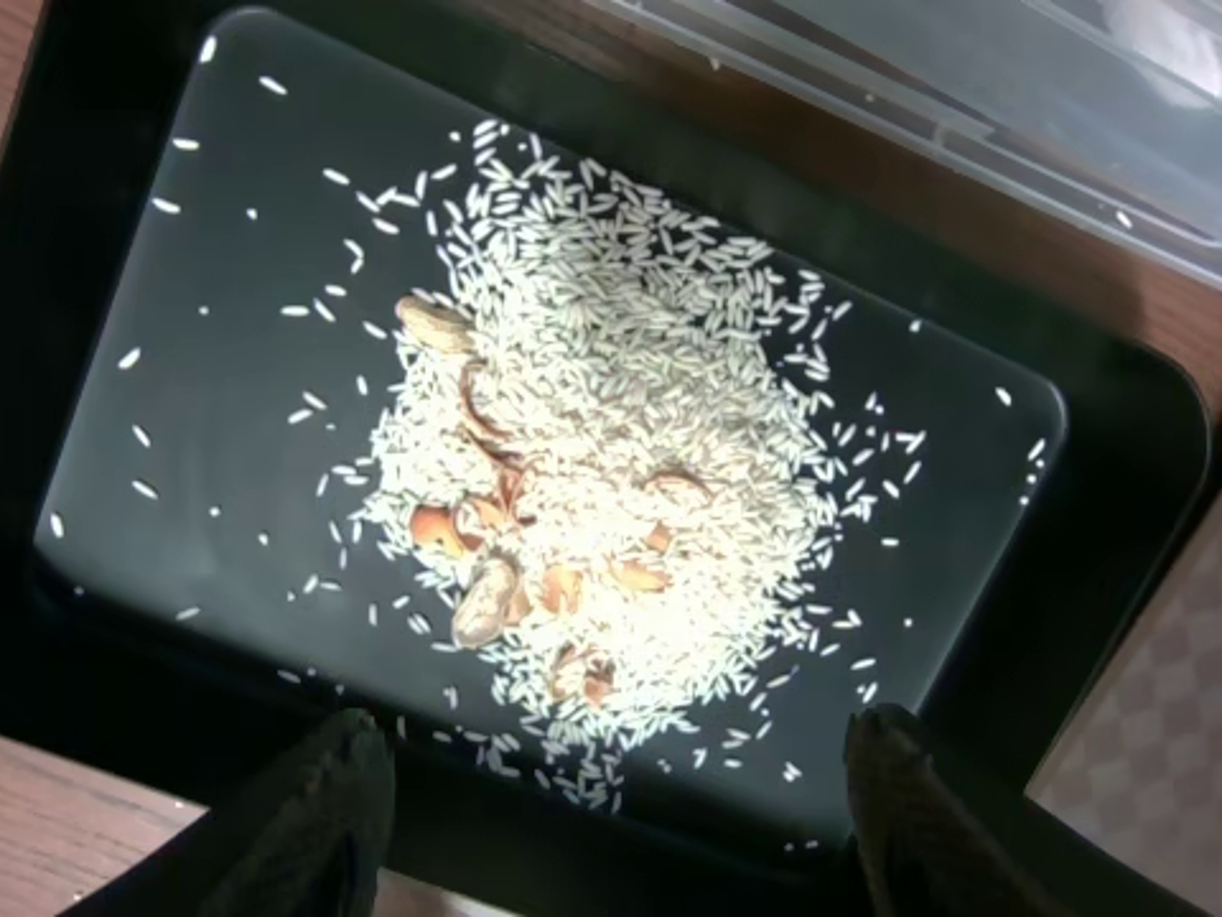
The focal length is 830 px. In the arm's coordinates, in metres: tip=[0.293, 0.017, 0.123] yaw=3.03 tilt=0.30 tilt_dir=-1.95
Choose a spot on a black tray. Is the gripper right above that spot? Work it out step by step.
Black tray: at (148, 701)
Where the gripper would land: (567, 510)
Offset right in the picture ≈ -0.109 m
Offset up in the picture ≈ -0.050 m
Picture right, in the arm's axes = (cos(yaw), sin(yaw)) = (cos(3.03), sin(3.03)) = (-0.994, 0.111)
Picture up, in the arm's axes = (-sin(yaw), cos(yaw)) = (-0.111, -0.994)
Move = offset right * picture right + offset up * picture up = -0.109 * (-0.994, 0.111) + (-0.050) * (-0.111, -0.994) = (0.114, 0.038) m
New position = tip + move = (0.293, 0.017) + (0.114, 0.038) = (0.407, 0.055) m
Length of the move = sqrt(0.114^2 + 0.038^2) = 0.120 m
Lined up (within 0.02 m)? 0.120 >= 0.02, so no
